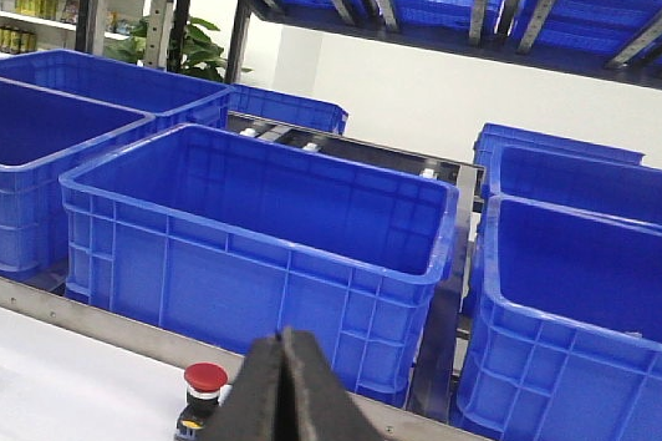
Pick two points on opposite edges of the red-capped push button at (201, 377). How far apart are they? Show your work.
True span: about 3.7 cm
Endpoints: (184, 377), (227, 377)
Span in pixels = 227 - 184 = 43 px
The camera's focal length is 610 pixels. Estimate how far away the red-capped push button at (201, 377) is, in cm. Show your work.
Depth = focal length * true span / span in pixels = 610 * 3.7 / 43 = 52.5 cm
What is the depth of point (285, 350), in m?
0.104
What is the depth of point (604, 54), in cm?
218.1
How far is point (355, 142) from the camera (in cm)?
161.6
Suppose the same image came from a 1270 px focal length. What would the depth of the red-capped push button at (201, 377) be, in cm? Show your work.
Depth = focal length * true span / span in pixels = 1270 * 3.7 / 43 = 109.3 cm
